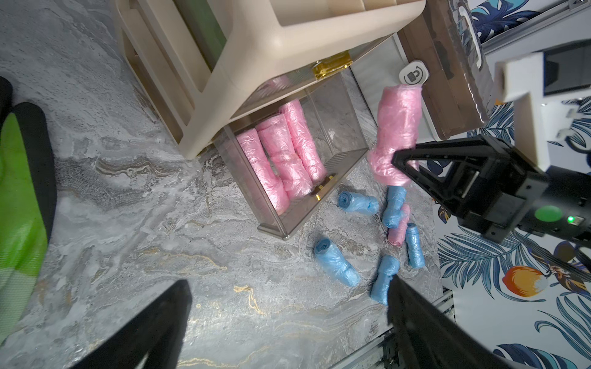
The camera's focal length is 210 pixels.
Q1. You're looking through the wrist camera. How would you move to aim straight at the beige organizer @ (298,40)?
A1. You'd go 0.1in to the right and 3.8in up.

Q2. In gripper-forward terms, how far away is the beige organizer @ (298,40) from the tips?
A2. 2.0in in the pointing direction.

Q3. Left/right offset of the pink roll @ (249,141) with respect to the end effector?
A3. 1.9in to the left, roughly.

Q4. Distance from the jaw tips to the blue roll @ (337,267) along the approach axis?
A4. Approximately 8.2in.

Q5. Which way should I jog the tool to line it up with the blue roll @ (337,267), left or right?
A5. Easy: right.

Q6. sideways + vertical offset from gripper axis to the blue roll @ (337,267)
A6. Move the gripper 3.4in to the right and 9.0in down.

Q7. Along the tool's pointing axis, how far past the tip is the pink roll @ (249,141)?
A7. Something like 6.5in.

